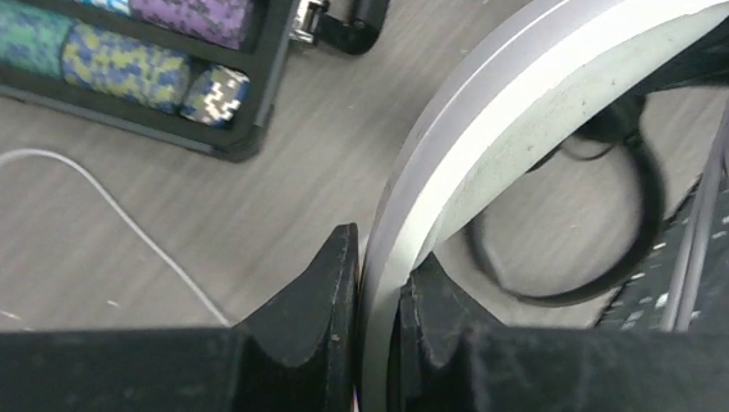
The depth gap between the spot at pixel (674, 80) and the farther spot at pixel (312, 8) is 135mm.
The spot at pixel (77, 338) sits 35mm from the camera.
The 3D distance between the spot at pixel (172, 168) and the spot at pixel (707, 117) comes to 428mm.
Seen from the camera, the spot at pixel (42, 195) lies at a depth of 392mm.
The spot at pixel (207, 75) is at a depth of 351mm.
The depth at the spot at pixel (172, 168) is 401mm.
